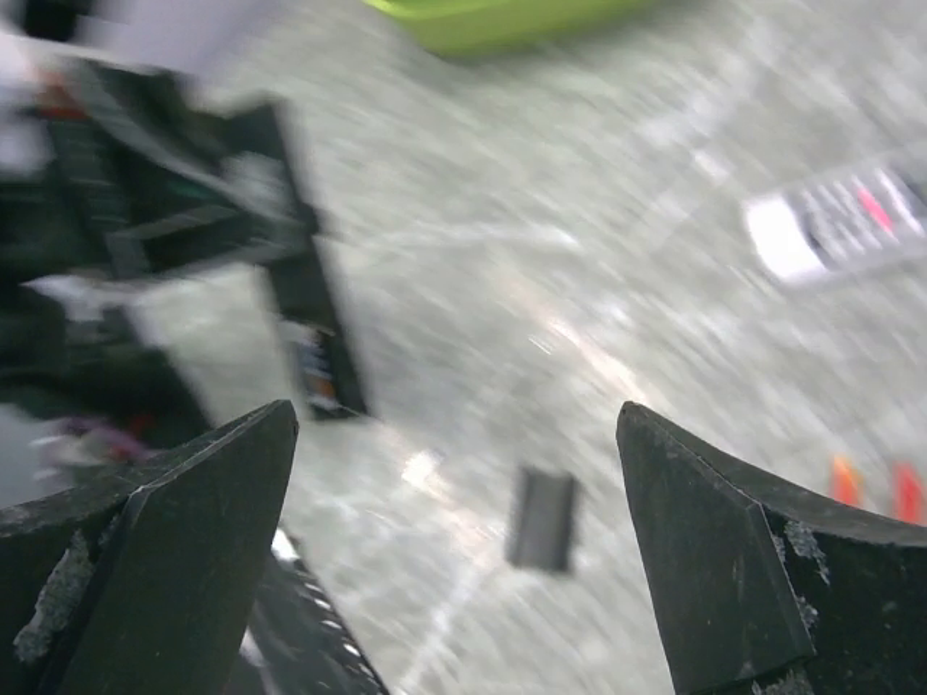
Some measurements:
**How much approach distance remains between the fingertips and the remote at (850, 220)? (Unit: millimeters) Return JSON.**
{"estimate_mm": 204}

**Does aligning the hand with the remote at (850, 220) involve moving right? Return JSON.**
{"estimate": true}

